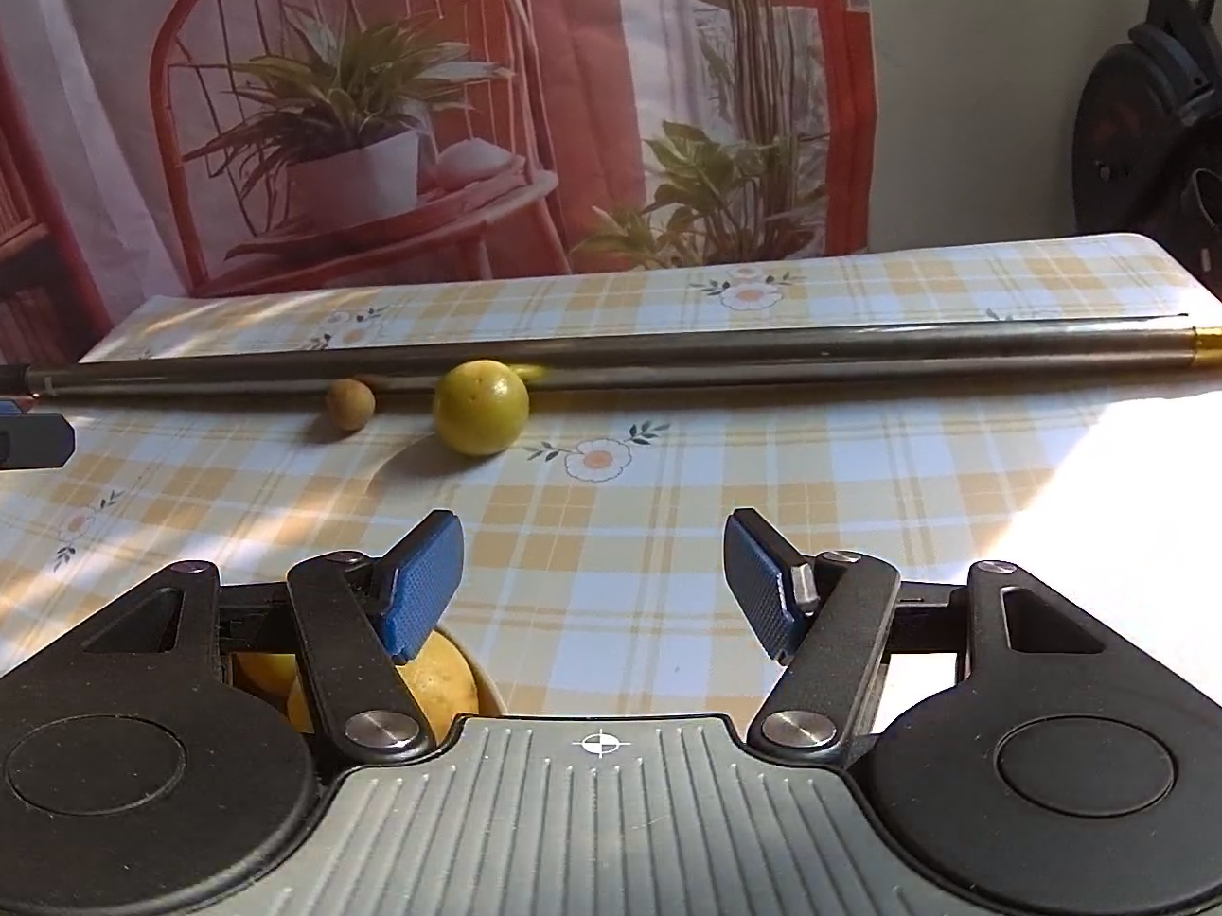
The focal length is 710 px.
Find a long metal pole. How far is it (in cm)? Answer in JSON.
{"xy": [1063, 346], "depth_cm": 30.3}
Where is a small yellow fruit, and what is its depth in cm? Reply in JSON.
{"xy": [480, 406], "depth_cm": 32.9}
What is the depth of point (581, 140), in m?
0.79
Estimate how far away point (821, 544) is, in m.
0.26
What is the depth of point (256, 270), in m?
0.70
